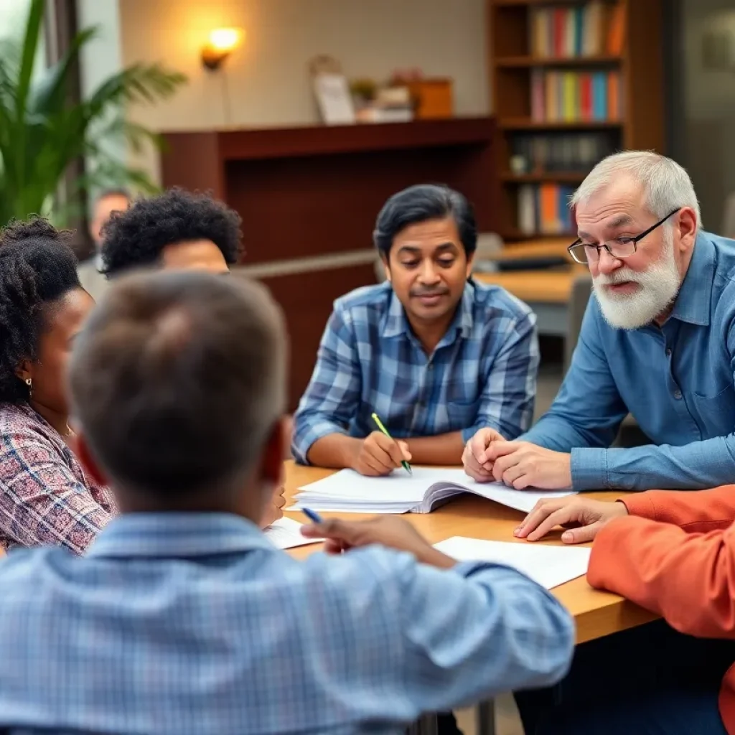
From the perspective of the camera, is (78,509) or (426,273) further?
(426,273)

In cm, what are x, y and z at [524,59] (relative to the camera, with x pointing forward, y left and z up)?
(724, -93, 183)

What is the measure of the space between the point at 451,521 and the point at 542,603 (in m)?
0.88

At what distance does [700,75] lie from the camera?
7059 mm

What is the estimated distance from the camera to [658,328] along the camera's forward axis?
2350 millimetres

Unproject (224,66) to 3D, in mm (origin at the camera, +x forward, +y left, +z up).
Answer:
(6402, 753, 1583)

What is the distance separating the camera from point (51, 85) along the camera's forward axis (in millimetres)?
5059

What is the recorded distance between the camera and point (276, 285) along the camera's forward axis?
21.2ft

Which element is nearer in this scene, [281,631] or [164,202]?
[281,631]

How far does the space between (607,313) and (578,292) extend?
1.33m

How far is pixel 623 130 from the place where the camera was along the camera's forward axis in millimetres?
7051

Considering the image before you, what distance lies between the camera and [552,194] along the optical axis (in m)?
7.29

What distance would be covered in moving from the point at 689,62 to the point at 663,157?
5064mm

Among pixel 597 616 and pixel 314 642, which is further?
pixel 597 616

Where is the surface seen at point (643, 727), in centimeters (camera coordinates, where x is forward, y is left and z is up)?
(180, -41, -53)

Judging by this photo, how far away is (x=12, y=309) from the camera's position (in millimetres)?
1792

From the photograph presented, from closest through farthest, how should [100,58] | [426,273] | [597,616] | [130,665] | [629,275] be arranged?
[130,665]
[597,616]
[629,275]
[426,273]
[100,58]

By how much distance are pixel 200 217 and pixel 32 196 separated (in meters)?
2.53

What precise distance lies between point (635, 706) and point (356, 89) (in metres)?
5.44

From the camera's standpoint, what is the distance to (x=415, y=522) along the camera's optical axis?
2.04 metres

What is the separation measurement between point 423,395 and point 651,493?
38.1 inches

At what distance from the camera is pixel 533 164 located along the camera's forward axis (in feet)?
24.3

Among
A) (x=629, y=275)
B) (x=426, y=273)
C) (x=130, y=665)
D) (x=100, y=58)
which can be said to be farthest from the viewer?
(x=100, y=58)
